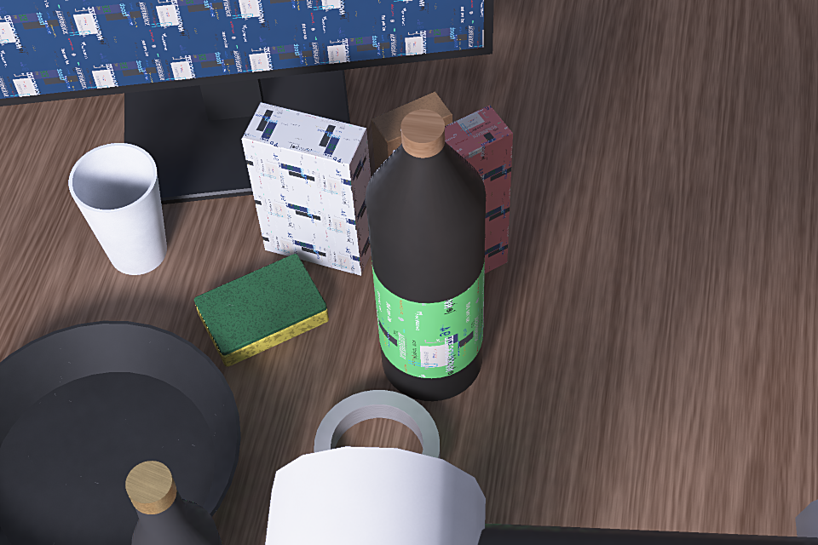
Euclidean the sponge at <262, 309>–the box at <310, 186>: 4.8 inches
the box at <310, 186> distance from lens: 45.4 inches
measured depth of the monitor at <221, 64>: 49.7 inches
